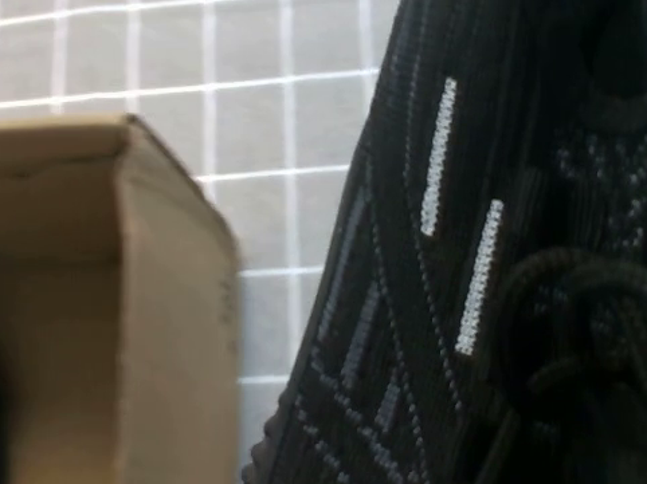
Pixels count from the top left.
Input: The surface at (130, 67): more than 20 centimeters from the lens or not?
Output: yes
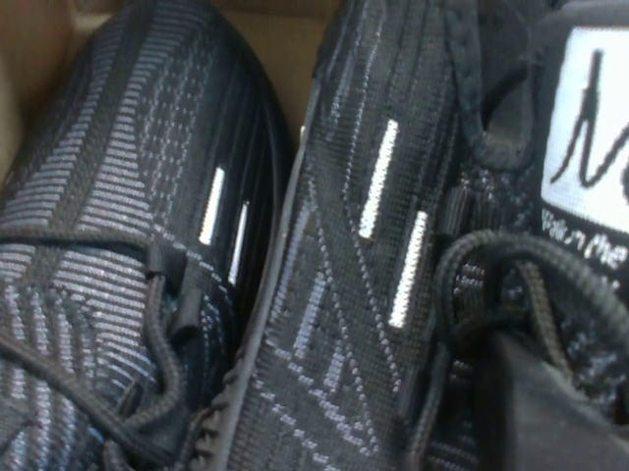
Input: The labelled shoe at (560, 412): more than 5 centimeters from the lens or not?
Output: yes
